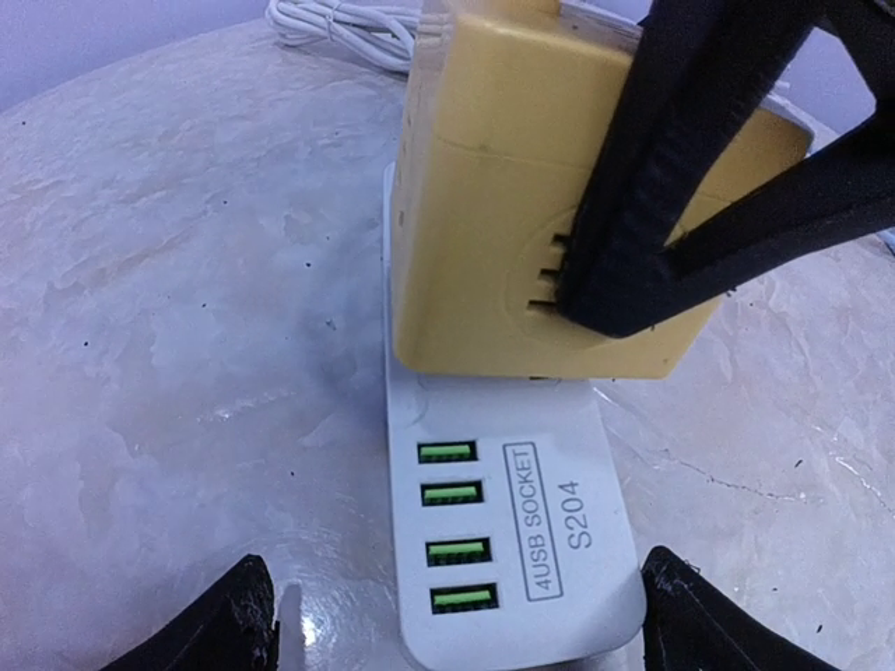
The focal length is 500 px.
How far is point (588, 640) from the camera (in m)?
0.078
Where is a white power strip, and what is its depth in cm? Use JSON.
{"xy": [518, 559], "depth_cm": 8.8}
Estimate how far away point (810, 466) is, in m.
0.137
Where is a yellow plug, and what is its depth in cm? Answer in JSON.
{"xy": [518, 80], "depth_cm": 5.2}
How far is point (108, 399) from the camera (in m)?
0.132
